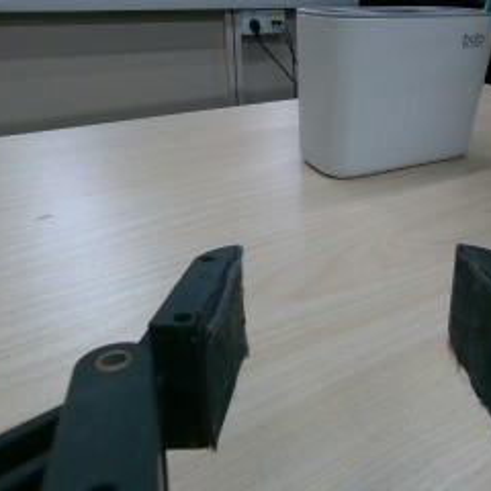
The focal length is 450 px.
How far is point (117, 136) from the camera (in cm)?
41.8
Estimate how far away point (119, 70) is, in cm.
146.3
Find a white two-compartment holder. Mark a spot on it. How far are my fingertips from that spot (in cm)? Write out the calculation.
Where the fingertips would meet: pixel (350, 274), depth ≈ 11.4 cm
White two-compartment holder: pixel (391, 86), depth ≈ 30.8 cm
Forward = object depth - fingertip depth = 30.8 - 11.4 = 19.4 cm
Right of the fingertips ≈ 4.5 cm
Down from the fingertips ≈ -11.8 cm
Distance = √(forward² + right² + down²) = √(19.4² + 4.5² + (-11.8)²) = 23.1 cm
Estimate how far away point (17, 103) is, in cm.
135.8
